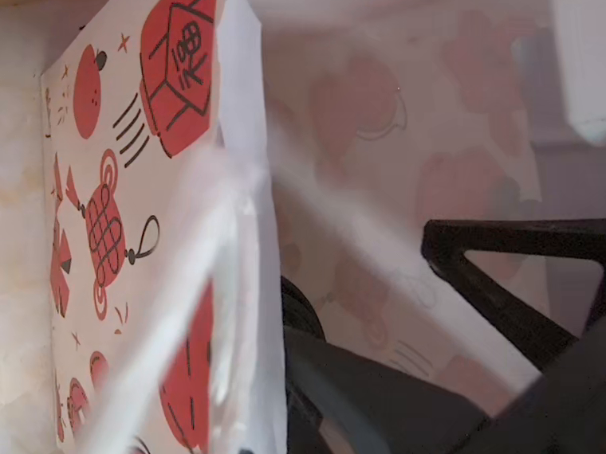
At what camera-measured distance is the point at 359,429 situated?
0.115m

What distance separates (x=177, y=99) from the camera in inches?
5.35

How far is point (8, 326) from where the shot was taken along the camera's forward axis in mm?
285

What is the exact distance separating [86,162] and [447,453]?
0.556 ft

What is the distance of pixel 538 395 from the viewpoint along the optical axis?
112mm

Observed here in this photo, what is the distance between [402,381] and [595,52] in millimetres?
70

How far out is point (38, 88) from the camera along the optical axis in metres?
0.294

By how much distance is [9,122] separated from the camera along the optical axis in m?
0.283

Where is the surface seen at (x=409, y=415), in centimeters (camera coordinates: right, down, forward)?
(1.9, 3.3, 11.0)

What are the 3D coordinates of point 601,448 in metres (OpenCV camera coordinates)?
(0.049, 0.035, 0.104)

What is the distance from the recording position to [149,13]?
0.157 meters

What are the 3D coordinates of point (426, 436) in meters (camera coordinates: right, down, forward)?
(0.021, 0.035, 0.105)

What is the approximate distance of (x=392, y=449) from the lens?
4.11 inches

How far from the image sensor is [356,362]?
0.129m
